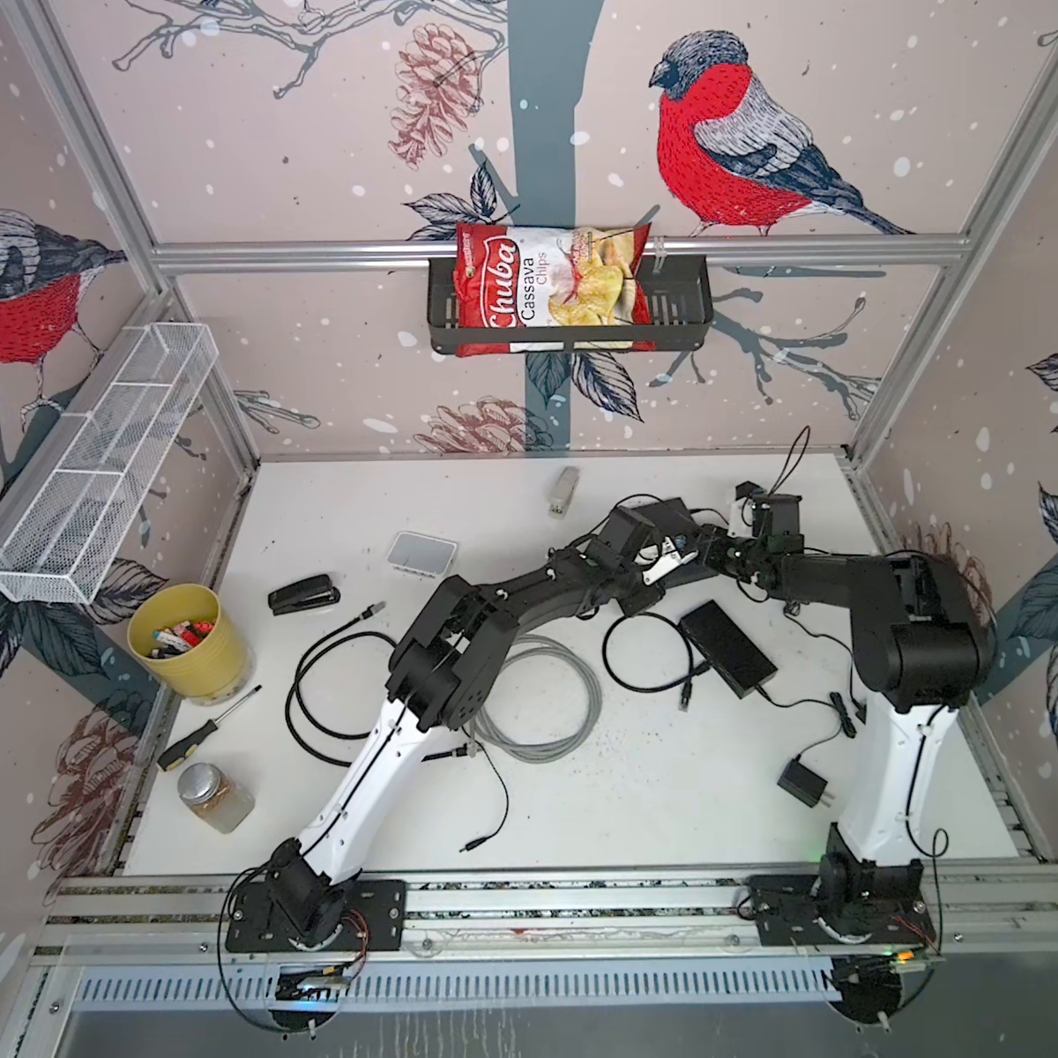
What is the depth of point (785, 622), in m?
1.004
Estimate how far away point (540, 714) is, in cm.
90.4
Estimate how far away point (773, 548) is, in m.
0.870
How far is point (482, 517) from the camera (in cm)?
113.8
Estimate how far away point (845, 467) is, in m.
1.255
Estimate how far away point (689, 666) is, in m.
0.947
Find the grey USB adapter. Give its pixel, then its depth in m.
(565, 482), 1.147 m
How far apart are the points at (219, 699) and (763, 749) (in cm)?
76.6
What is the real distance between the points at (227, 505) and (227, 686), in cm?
44.5
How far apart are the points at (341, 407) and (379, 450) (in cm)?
11.8
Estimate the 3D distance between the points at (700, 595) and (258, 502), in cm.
80.3
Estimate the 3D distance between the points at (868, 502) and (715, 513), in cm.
33.0
